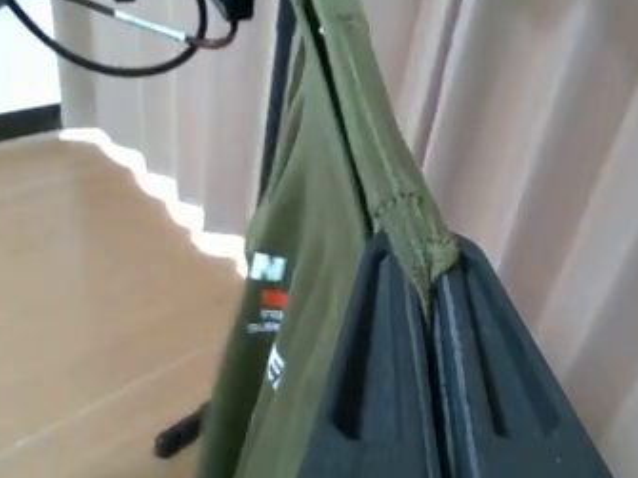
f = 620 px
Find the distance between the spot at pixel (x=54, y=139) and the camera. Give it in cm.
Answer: 193.2cm
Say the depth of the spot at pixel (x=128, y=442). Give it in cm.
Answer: 111.3cm
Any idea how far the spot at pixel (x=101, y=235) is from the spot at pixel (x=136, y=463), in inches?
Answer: 26.8in
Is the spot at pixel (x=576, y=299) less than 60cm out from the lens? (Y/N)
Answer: N
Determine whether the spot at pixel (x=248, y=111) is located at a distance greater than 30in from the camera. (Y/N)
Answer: Y
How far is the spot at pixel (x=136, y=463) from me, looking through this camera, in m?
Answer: 1.077m
